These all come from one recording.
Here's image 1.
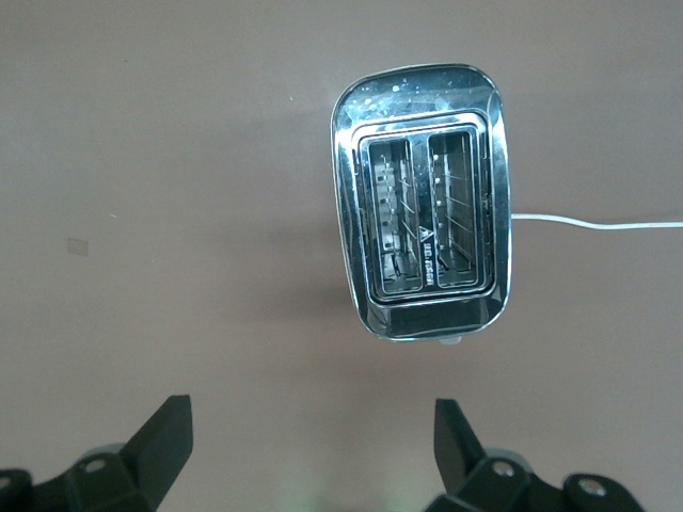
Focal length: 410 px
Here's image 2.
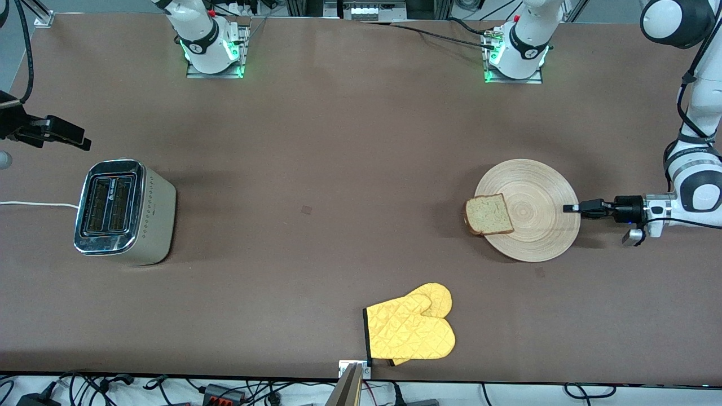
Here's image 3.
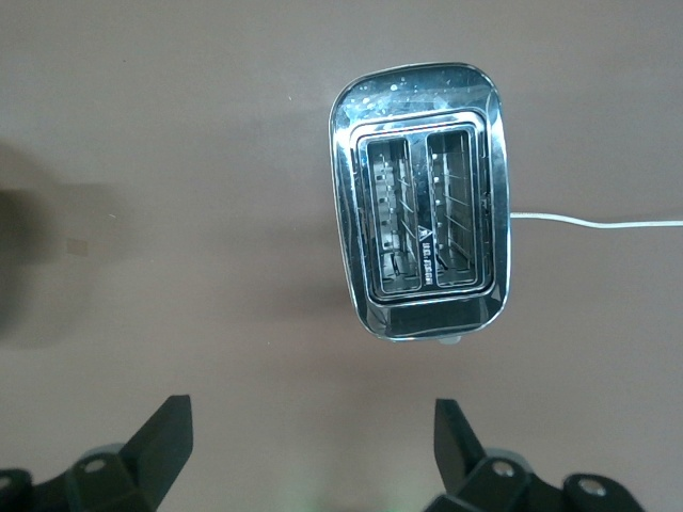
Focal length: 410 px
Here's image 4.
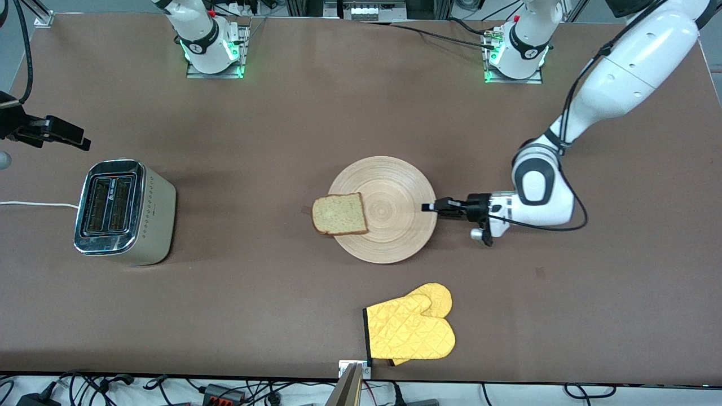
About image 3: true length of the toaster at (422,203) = 24.9 centimeters
